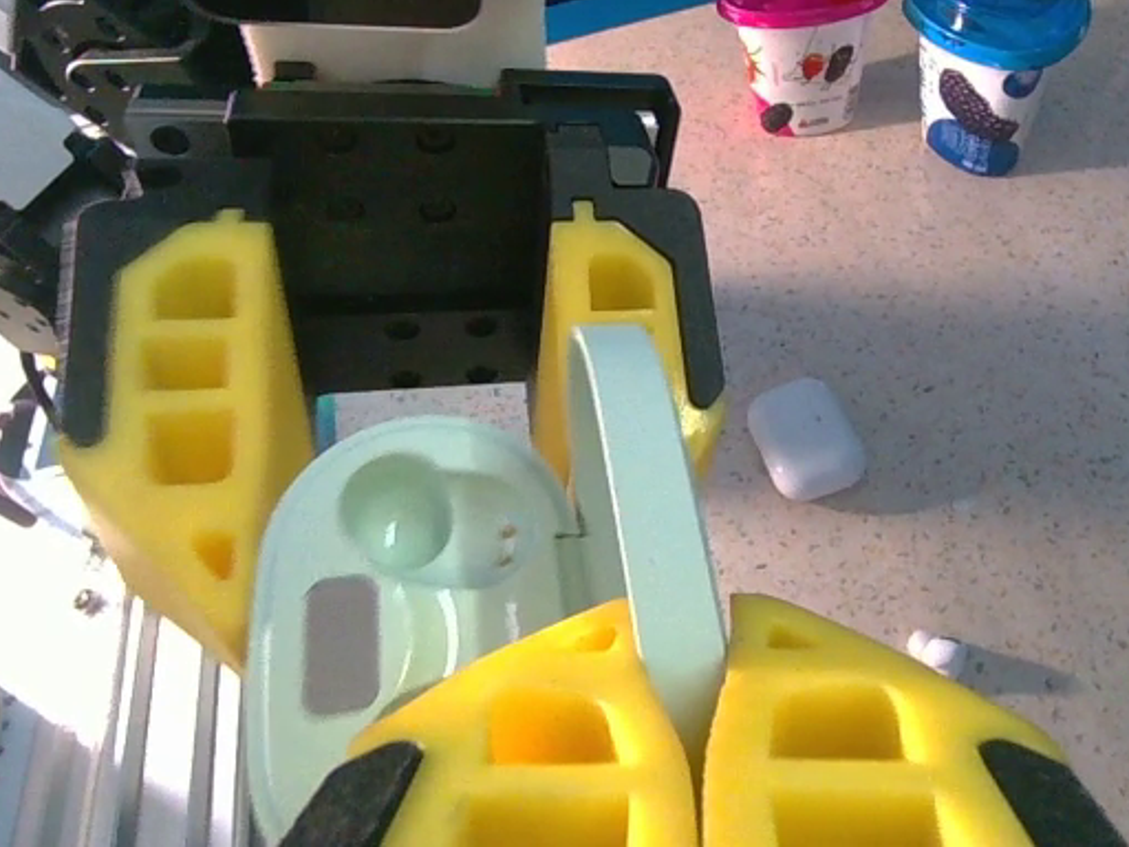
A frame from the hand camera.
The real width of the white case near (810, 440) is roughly 4.3 cm.
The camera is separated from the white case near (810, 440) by 39.5 cm.
